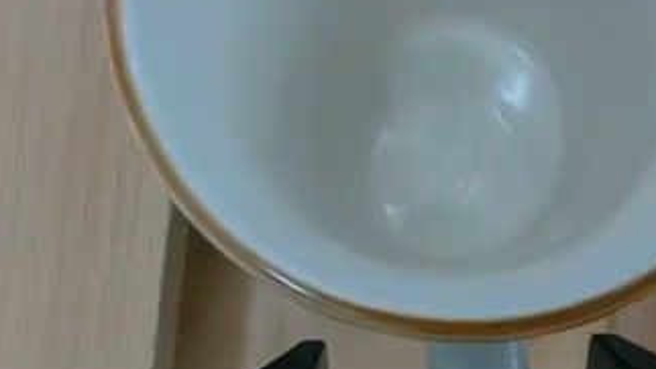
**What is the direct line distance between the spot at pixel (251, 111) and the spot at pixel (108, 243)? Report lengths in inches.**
About 3.0 inches apart.

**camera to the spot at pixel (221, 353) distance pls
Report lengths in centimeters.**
I'd estimate 20.8 centimeters.

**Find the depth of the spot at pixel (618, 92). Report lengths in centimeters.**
Approximately 12.0 centimeters.

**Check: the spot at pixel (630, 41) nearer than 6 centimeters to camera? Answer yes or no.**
No.

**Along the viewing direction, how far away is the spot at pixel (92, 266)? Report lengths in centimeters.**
It's 17.2 centimeters away.

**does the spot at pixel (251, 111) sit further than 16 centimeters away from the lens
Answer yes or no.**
No.

